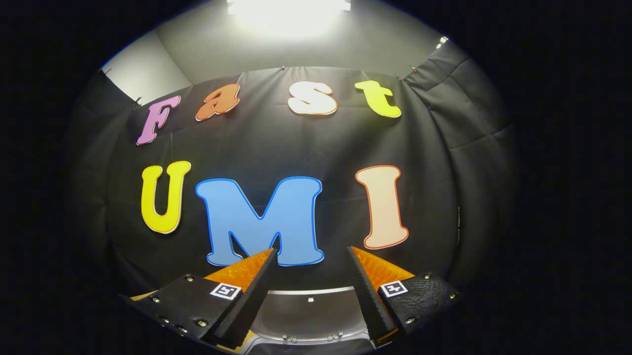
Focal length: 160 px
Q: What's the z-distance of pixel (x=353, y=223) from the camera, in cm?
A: Roughly 43.4 centimetres.
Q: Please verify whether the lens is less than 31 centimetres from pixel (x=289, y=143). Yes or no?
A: no
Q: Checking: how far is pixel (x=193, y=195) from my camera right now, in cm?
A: Its depth is about 37.2 centimetres.
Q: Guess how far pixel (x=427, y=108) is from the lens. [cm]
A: I'd estimate 58.6 centimetres.
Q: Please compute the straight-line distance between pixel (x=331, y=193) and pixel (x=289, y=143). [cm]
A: Somewhere around 21.6 centimetres.
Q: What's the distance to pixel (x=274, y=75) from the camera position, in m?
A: The camera is 0.568 metres from pixel (x=274, y=75).
